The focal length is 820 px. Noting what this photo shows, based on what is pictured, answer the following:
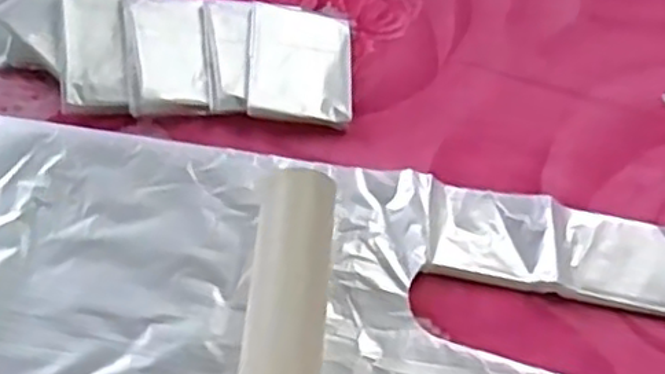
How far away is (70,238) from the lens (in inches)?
17.22

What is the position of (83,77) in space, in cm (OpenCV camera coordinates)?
(-14.6, -6.4, 47.9)

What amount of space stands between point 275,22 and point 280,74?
0.140ft

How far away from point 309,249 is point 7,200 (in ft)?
0.57

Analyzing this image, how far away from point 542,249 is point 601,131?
10.4cm

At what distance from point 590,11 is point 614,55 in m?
0.04

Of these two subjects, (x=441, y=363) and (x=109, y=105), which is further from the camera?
(x=109, y=105)

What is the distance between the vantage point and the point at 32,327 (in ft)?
1.34

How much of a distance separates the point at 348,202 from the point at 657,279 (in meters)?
0.17

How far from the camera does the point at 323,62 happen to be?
1.675 feet

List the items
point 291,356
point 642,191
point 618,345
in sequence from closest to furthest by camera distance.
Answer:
1. point 291,356
2. point 618,345
3. point 642,191

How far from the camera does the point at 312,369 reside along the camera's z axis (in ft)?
1.27

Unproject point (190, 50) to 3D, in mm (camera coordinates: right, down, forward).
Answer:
(-87, -84, 501)

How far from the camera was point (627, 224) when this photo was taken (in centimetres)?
46.6

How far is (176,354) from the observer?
1.349ft

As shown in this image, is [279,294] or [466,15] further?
[466,15]

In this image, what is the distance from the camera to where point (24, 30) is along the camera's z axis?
49.3 centimetres

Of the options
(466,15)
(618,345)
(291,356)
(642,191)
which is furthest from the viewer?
(466,15)

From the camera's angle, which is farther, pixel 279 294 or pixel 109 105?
pixel 109 105

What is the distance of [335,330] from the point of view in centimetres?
42.4

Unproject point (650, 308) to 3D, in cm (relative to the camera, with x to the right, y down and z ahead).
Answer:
(17.2, 6.6, 44.5)

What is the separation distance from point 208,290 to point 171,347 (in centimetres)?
3.6

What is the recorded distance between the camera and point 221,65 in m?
0.50
